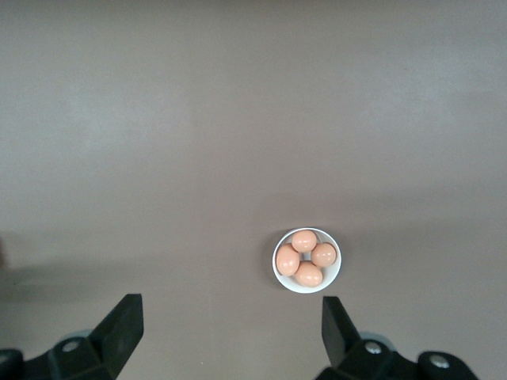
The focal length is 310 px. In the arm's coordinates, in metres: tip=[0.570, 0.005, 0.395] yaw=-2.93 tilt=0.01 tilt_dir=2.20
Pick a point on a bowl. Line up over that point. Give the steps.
Bowl: at (329, 272)
Where the gripper would land: (246, 197)
Error right in the picture ~ 0.145 m
Error up in the picture ~ -0.131 m
Picture right, in the arm's axes = (cos(yaw), sin(yaw)) = (cos(-2.93), sin(-2.93)) = (-0.978, -0.210)
Picture up, in the arm's axes = (-sin(yaw), cos(yaw)) = (0.210, -0.978)
Move = error right * picture right + error up * picture up = 0.145 * (-0.978, -0.210) + (-0.131) * (0.210, -0.978) = (-0.169, 0.098) m
Target = tip + move = (0.570, 0.005) + (-0.169, 0.098) = (0.401, 0.103) m
Length of the move = sqrt((-0.169)**2 + 0.098**2) = 0.195 m
Already lined up (within 0.02 m)? 0.195 >= 0.02, so no
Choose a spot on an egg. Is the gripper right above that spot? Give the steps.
Egg: at (309, 275)
Where the gripper would land: (246, 197)
Error right in the picture ~ 0.105 m
Error up in the picture ~ -0.129 m
Picture right, in the arm's axes = (cos(yaw), sin(yaw)) = (cos(-2.93), sin(-2.93)) = (-0.978, -0.210)
Picture up, in the arm's axes = (-sin(yaw), cos(yaw)) = (0.210, -0.978)
Move = error right * picture right + error up * picture up = 0.105 * (-0.978, -0.210) + (-0.129) * (0.210, -0.978) = (-0.130, 0.104) m
Target = tip + move = (0.570, 0.005) + (-0.130, 0.104) = (0.440, 0.109) m
Length of the move = sqrt((-0.130)**2 + 0.104**2) = 0.166 m
Lined up (within 0.02 m)? 0.166 >= 0.02, so no
